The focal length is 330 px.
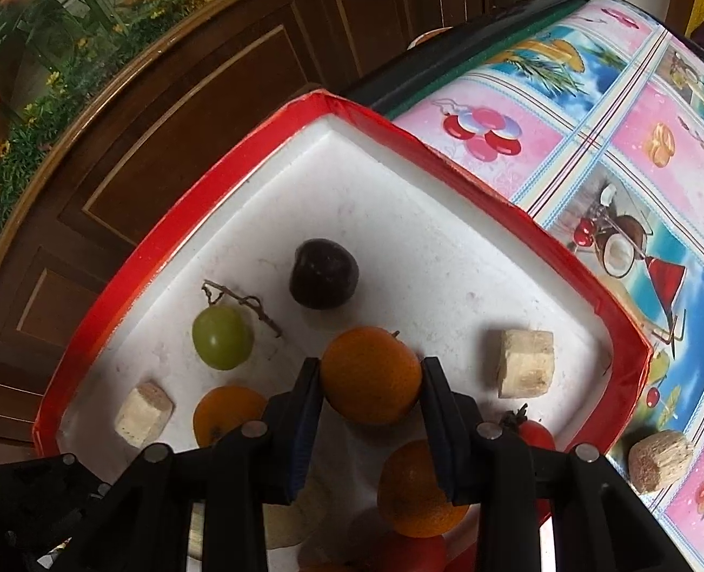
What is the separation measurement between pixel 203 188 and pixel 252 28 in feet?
2.404

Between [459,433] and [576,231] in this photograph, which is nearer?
[459,433]

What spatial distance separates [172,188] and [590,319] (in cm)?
88.2

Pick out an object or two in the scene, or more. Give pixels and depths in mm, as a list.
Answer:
- wooden cabinet (184, 107): 621 mm
- green grape (223, 337): 126 mm
- dark plum (323, 273): 122 mm
- orange (370, 375): 99 mm

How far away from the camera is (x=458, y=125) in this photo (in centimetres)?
16.2

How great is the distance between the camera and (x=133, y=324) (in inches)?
6.40

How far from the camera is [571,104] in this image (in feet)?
0.495

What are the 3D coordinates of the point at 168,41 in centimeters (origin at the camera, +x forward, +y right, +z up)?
(47.2, -38.8, 50.2)

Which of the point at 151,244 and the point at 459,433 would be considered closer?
the point at 459,433

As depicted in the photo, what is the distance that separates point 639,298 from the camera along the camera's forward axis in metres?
0.114

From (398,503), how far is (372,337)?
5.5 centimetres

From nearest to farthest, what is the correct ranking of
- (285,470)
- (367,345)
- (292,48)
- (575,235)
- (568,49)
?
1. (285,470)
2. (367,345)
3. (575,235)
4. (568,49)
5. (292,48)

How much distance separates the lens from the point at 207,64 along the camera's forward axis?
0.585 metres

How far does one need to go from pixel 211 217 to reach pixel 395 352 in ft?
0.395

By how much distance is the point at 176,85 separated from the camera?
0.566 metres

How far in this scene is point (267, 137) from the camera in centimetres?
15.3

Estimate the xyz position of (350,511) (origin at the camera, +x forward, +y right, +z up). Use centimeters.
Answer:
(11.2, -0.2, -9.0)

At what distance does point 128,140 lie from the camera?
22.41 inches
